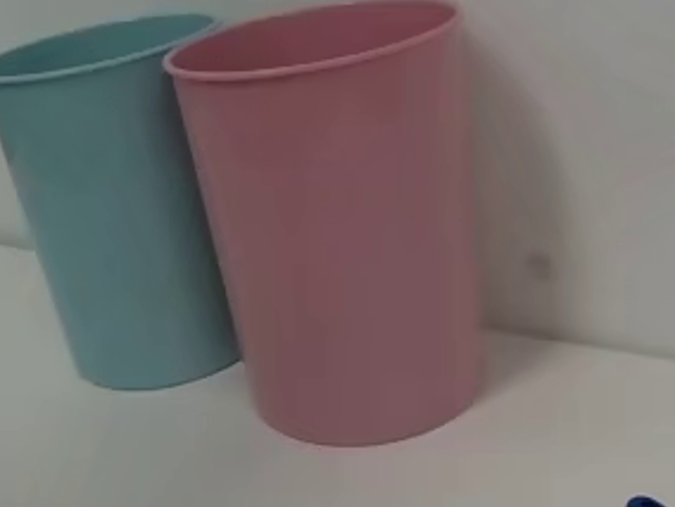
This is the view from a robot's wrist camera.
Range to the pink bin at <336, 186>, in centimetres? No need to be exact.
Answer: 46
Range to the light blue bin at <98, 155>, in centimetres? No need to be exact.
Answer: 56
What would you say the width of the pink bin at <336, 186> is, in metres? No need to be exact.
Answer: 0.14
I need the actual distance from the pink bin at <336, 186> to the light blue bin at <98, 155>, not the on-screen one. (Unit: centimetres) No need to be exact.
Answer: 17
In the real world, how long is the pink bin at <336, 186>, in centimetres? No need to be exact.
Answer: 27
